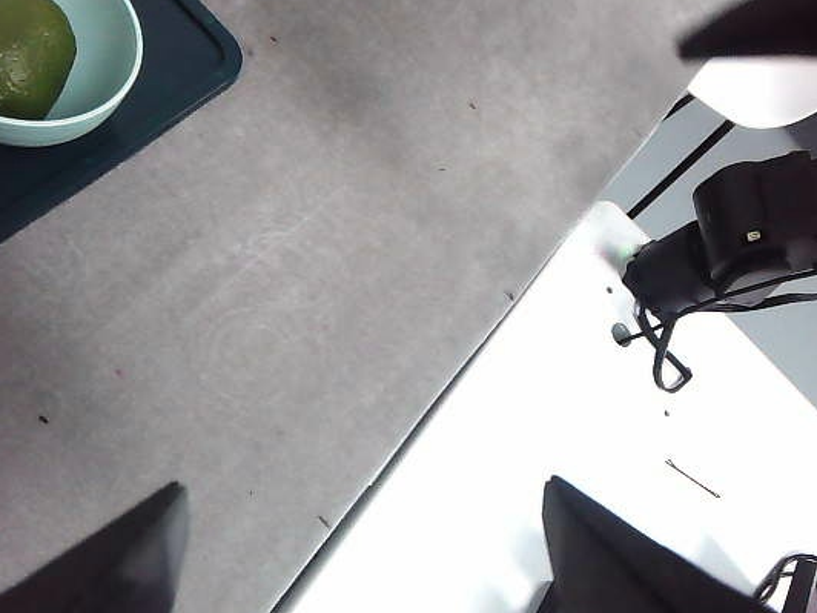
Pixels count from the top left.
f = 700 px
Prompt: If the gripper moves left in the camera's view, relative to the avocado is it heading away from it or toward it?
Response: toward it

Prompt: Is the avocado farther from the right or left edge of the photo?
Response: right

